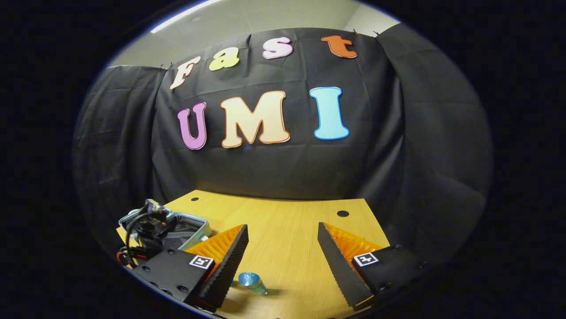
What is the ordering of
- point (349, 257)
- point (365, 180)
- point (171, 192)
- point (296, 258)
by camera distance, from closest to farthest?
point (349, 257) → point (296, 258) → point (365, 180) → point (171, 192)

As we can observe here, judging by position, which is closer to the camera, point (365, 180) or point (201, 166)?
point (365, 180)

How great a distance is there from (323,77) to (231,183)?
874mm

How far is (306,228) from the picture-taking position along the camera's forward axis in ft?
1.725

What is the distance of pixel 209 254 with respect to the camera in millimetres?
81

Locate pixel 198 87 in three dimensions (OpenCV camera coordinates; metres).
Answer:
(-0.582, -0.601, 0.718)

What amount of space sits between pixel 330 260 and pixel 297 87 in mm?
798

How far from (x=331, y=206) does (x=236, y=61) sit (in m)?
1.162

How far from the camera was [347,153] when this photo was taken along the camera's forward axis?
66.9cm

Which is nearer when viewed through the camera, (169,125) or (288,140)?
(288,140)

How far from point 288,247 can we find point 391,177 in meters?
0.717

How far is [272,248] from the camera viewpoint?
1.377 ft

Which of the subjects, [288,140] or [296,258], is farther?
[288,140]

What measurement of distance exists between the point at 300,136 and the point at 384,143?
1.573 ft

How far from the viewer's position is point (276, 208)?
0.695m

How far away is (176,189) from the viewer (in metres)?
0.915

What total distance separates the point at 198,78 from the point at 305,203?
3.898 feet

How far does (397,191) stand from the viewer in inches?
26.42

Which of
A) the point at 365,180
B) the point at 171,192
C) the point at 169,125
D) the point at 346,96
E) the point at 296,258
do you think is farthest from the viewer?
the point at 171,192

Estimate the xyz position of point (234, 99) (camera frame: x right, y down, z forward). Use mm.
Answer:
(-277, -414, 699)

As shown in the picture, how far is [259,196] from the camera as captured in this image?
804 mm

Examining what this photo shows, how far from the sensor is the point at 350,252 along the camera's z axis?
0.083 metres

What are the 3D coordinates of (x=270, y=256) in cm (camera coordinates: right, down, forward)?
(-4.0, 35.3, 38.3)
